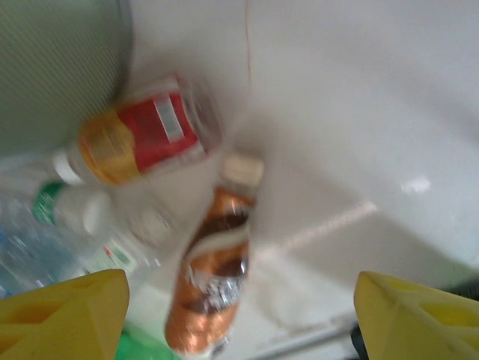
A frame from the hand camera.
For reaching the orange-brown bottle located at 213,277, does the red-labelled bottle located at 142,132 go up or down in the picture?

Down.

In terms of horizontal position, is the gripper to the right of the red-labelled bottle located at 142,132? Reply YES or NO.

YES.

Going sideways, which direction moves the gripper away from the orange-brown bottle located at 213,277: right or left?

Right.

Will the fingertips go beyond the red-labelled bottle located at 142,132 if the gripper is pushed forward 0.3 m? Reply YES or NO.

YES.

